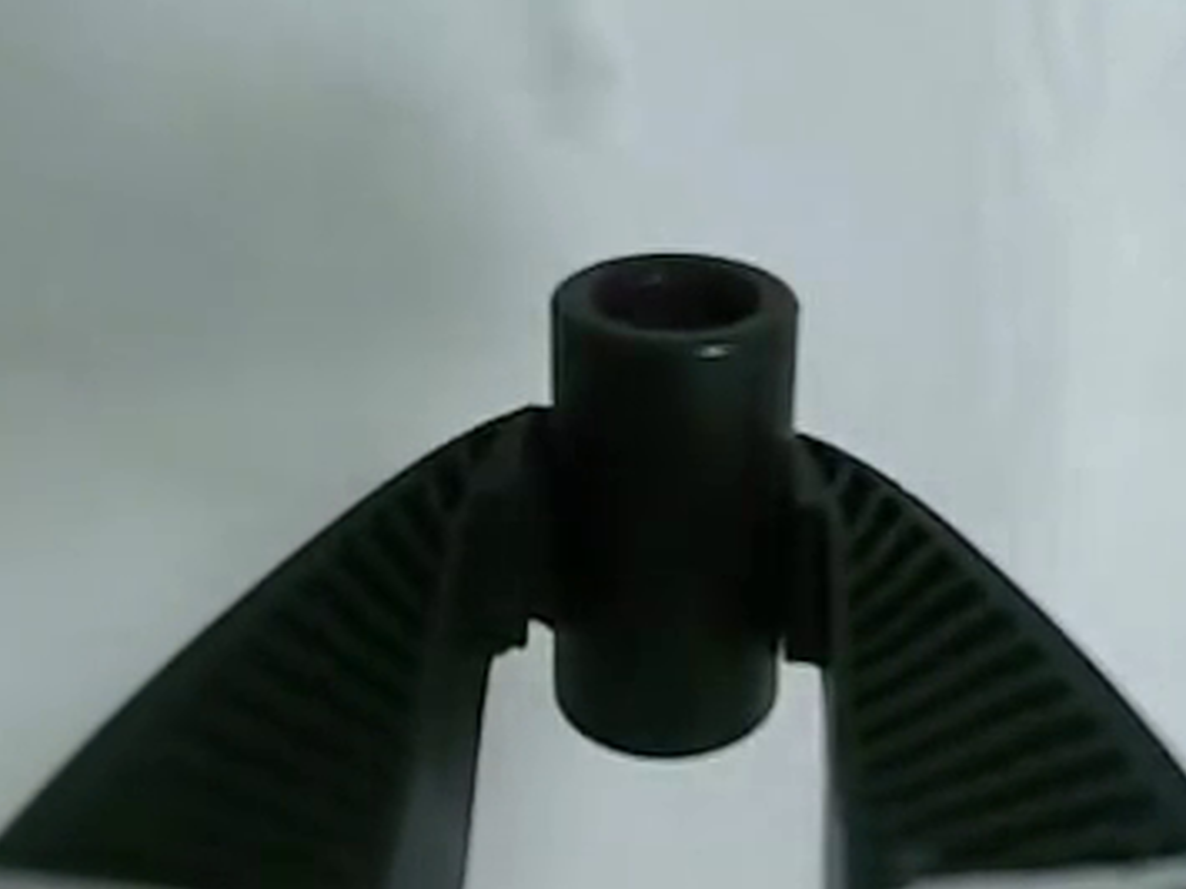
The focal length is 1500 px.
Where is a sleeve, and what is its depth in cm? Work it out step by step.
Pixel: (673, 406)
Edge pixels: (676, 255), (676, 756)
Size in the image = 756 - 255 = 501 px
True size ≈ 4.2 cm
Distance from the camera = focal length × true size / size in the image = 1500 × 4.2 / 501 = 12.6 cm
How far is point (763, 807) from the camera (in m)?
0.17
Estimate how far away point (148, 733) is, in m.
0.09
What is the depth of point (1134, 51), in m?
0.17
